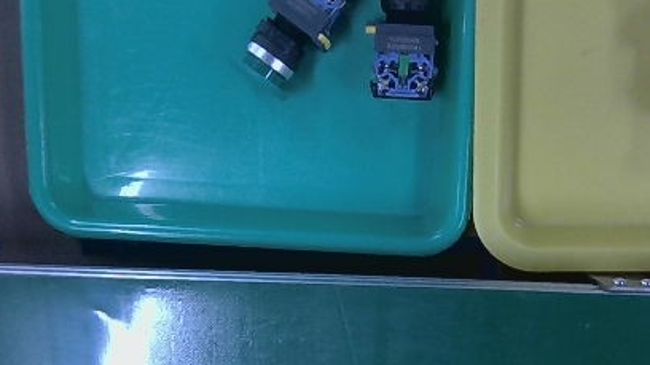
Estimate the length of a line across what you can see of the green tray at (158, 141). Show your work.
Actual size ≈ 24.7 cm
Edges: (26, 82), (470, 82)
Apparent size = 470 - 26 = 444 px
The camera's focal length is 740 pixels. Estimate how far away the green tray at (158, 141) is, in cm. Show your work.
Distance = focal length * actual size / apparent size = 740 * 24.7 / 444 = 41.2 cm
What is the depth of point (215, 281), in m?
0.389
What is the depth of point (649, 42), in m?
0.428
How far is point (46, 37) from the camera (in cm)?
41.0
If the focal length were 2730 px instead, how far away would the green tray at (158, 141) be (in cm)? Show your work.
Distance = focal length * actual size / apparent size = 2730 * 24.7 / 444 = 151.9 cm
